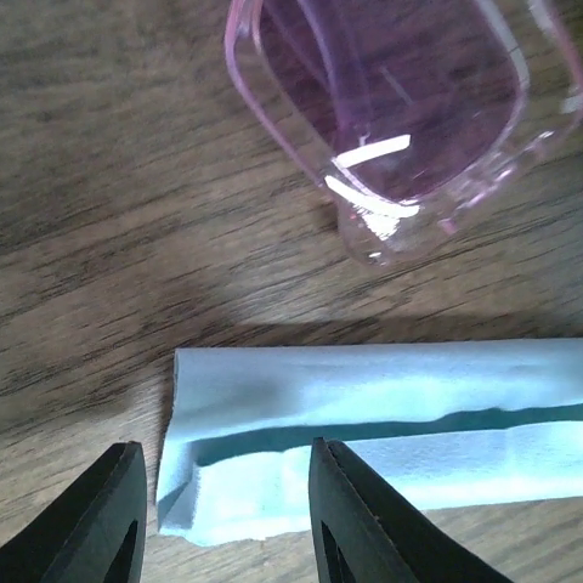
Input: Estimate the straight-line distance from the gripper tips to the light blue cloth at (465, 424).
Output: Roughly 0.07 metres
